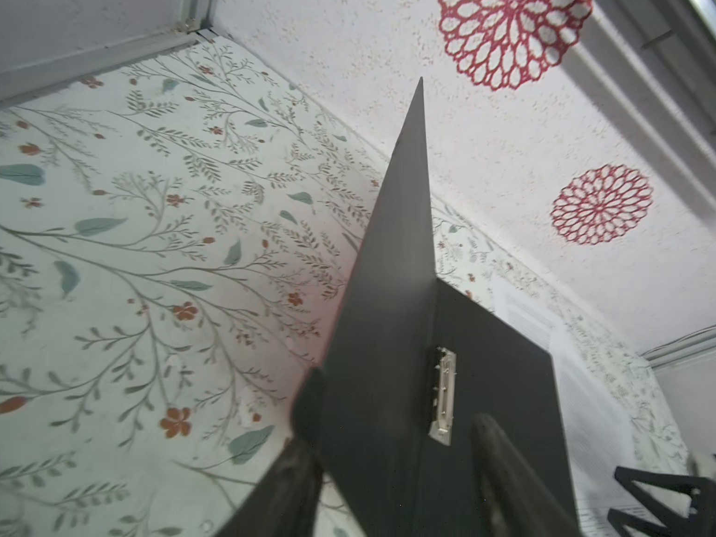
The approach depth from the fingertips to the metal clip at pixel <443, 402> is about 16.9 centimeters.
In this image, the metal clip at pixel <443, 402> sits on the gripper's right.
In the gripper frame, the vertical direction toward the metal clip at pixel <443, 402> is down.
